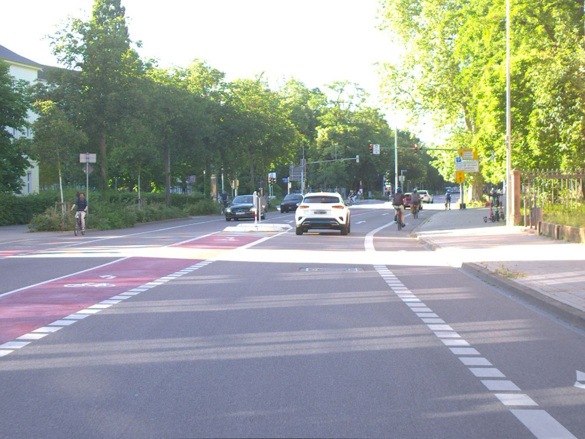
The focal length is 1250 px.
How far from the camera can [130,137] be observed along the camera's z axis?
197 feet

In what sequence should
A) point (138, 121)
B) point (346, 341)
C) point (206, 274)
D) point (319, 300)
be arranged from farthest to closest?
point (138, 121) > point (206, 274) > point (319, 300) > point (346, 341)

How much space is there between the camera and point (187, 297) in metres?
18.1

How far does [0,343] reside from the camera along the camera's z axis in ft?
41.0

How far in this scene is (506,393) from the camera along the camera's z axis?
9.77 m

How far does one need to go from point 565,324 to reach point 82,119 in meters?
48.7

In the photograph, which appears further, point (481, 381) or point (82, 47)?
point (82, 47)

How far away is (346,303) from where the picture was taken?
1741cm

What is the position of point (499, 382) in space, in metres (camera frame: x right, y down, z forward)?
(1.72, 1.34, 10.41)

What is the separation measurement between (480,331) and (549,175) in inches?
1364

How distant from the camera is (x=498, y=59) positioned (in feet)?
189

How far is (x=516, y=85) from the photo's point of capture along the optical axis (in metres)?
48.0

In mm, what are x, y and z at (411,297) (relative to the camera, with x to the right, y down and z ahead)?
(1749, 1132, 18409)

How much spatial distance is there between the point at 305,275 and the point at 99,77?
39217 millimetres

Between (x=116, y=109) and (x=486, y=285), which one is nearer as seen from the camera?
(x=486, y=285)

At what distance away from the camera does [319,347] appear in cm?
1248

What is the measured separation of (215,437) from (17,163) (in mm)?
59200

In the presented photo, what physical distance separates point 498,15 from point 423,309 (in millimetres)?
47086

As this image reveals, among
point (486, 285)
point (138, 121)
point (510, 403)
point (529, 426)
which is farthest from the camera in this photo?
point (138, 121)

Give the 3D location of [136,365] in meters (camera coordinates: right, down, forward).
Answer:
(-1.38, 1.28, 11.01)

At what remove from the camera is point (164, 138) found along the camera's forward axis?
71166 millimetres

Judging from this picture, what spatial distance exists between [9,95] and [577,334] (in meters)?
54.2

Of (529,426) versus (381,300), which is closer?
(529,426)
